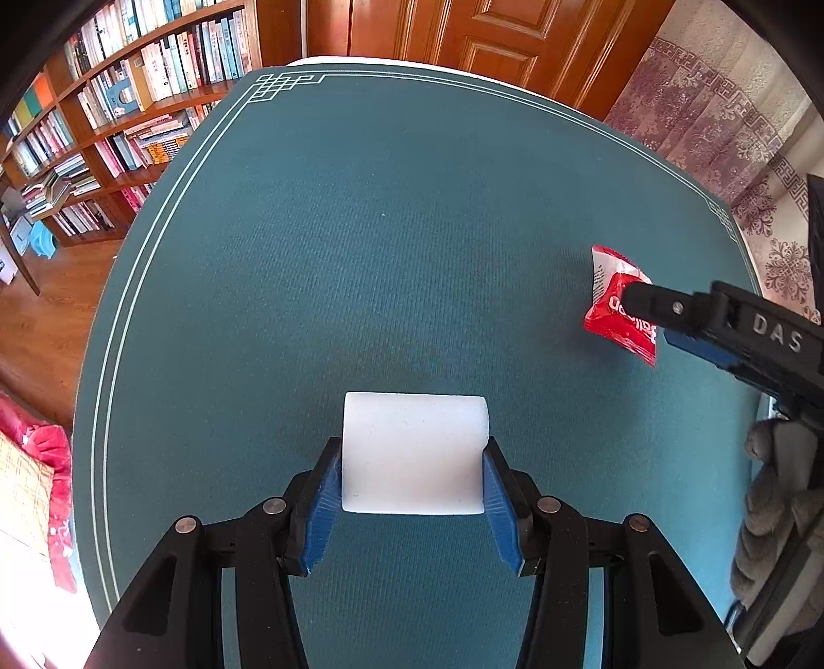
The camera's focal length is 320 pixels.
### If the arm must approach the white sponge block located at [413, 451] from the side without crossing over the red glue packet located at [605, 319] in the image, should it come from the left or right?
left

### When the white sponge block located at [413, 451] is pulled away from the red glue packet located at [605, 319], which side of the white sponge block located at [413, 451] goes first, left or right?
left

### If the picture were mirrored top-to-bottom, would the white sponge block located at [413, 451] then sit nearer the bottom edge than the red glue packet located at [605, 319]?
no

